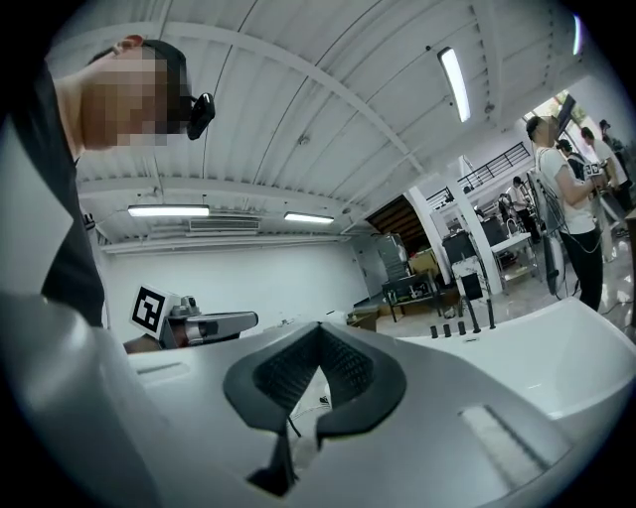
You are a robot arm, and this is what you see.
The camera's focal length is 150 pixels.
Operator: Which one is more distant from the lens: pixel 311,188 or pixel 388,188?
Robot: Pixel 388,188 is more distant.
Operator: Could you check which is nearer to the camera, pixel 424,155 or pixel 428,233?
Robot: It looks like pixel 424,155 is nearer.
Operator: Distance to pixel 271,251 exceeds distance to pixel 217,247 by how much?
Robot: Around 0.66 m, I think.
